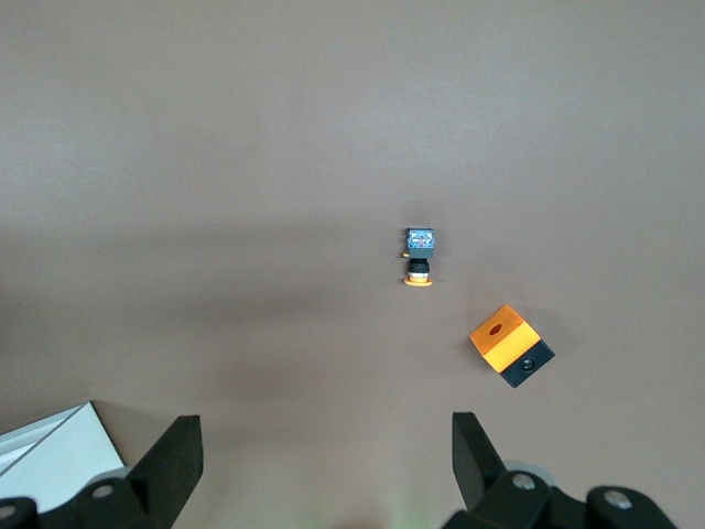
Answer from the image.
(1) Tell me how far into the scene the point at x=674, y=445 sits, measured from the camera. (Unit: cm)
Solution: From the viewpoint of this photo, the point at x=674, y=445 is 65.3 cm away.
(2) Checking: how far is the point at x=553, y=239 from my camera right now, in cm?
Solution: From the viewpoint of this photo, the point at x=553, y=239 is 58.9 cm away.
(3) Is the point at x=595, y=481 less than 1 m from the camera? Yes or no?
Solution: yes
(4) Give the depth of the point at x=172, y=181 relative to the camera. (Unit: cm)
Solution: The camera sees the point at x=172, y=181 at a depth of 58.0 cm.
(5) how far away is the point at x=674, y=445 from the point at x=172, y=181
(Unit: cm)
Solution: Between the point at x=172, y=181 and the point at x=674, y=445, the distance is 84.5 cm.
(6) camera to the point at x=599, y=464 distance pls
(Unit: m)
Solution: The point at x=599, y=464 has a depth from the camera of 0.663 m.
